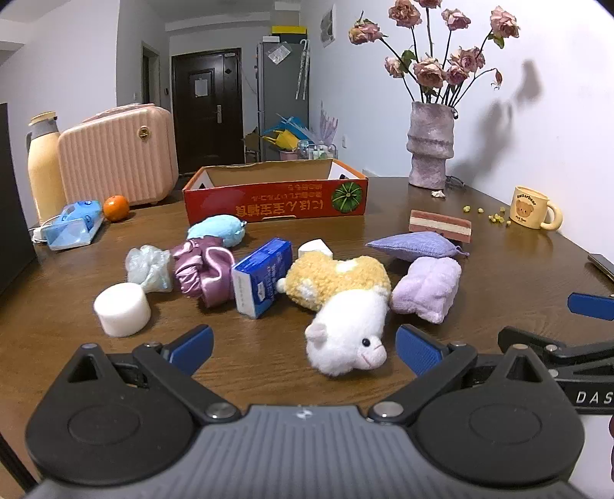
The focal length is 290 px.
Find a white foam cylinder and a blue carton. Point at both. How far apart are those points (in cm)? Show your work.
White foam cylinder: pixel (122, 309), depth ≈ 23.7 cm
Blue carton: pixel (261, 276), depth ≈ 26.7 cm
Gap in the image plane ≈ 14.1 cm
Depth gap = 26.7 - 23.7 = 3.0 cm
Total distance = √(gap in the image plane² + depth gap²) = √(14.1² + 3.0²) = 14.4 cm
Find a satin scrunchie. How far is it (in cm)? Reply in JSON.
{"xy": [203, 268], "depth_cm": 28.8}
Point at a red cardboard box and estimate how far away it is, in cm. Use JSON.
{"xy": [274, 192], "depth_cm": 47.8}
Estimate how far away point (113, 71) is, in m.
1.849
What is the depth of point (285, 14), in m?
2.762
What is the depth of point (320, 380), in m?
0.212
